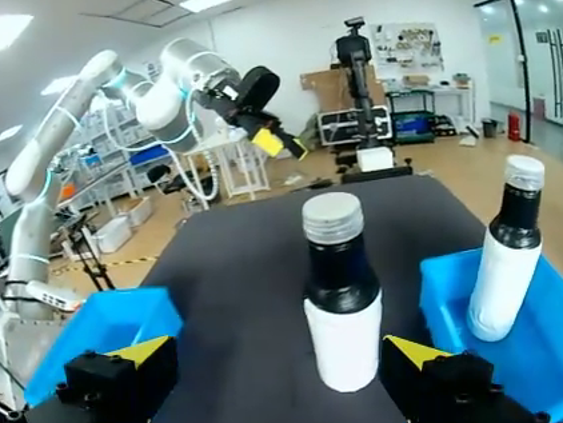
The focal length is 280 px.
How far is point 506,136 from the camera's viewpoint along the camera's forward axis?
3.17 meters

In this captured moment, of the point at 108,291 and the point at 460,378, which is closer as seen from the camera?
the point at 460,378

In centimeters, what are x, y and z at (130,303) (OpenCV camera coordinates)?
(-23.5, 13.5, 37.2)

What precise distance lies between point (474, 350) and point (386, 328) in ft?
0.37

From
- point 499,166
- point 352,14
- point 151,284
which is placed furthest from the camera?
point 352,14

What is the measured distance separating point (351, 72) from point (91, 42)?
3.95 m

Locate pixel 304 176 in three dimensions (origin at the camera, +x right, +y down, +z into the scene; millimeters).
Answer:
(261, -395, 3180)

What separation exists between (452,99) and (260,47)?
3.08m

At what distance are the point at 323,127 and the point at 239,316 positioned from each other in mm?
3496

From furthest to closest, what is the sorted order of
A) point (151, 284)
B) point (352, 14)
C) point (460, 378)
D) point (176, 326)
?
point (352, 14)
point (151, 284)
point (176, 326)
point (460, 378)

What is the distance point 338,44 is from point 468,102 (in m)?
2.86

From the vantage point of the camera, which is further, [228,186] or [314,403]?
[228,186]

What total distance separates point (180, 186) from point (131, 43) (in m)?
3.17

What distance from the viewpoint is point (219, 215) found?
72.9 cm

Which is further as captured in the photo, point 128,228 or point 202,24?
point 202,24

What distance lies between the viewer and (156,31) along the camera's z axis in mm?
3462

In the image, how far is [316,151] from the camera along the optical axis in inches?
160.40

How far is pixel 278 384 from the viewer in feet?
0.88

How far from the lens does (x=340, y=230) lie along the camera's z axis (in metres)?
0.17

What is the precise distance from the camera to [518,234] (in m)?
0.18

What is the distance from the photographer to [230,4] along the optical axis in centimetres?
329.6

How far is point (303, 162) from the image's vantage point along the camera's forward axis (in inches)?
146.19

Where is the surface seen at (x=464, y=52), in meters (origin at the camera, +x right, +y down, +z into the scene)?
(2.883, -2.686, 3.313)
